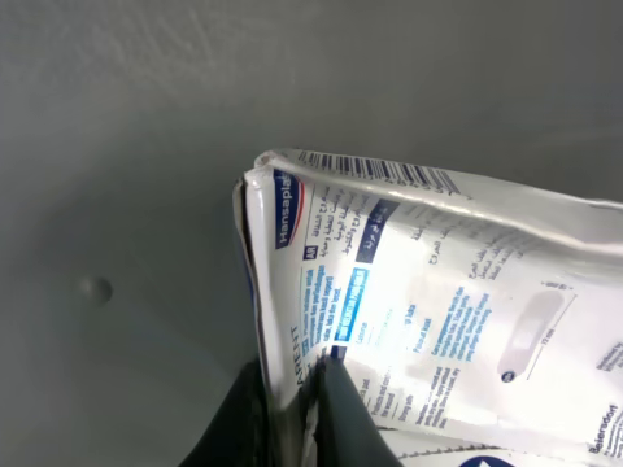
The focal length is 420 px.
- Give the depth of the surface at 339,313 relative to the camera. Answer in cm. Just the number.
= 9.1
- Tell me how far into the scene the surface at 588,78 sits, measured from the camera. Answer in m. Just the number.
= 0.099
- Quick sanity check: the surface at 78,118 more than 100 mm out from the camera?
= no
